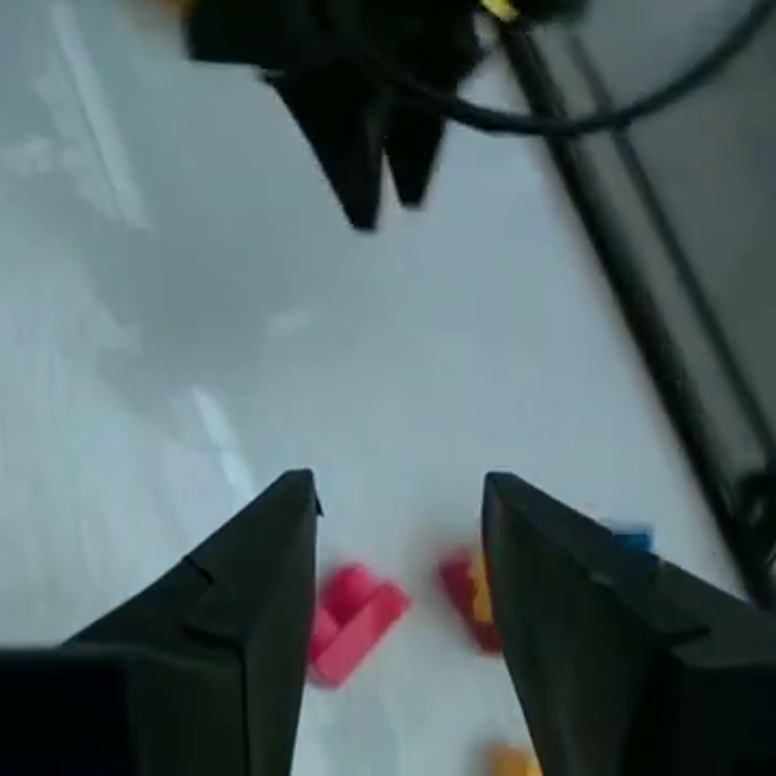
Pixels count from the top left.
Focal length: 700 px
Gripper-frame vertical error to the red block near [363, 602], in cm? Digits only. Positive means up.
-18.6

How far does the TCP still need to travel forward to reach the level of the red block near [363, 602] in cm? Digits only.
21.6

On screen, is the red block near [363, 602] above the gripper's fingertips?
no

